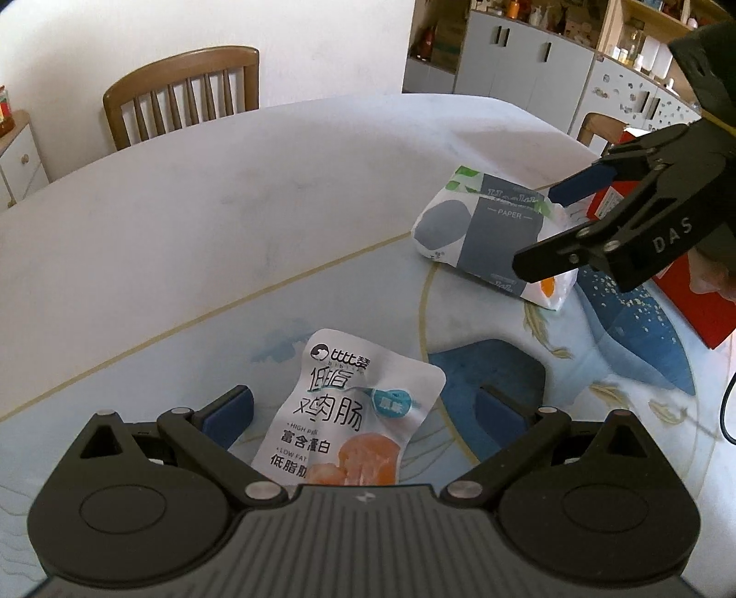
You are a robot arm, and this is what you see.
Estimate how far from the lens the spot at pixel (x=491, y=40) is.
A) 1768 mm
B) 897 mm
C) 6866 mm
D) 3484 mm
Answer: A
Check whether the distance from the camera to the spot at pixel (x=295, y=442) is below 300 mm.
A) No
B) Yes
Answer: B
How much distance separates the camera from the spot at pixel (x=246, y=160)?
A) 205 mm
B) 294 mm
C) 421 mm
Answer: B
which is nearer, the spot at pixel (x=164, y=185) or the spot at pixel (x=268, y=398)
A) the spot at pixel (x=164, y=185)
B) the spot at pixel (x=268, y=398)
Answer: B
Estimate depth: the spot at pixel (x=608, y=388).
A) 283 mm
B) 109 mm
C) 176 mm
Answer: C
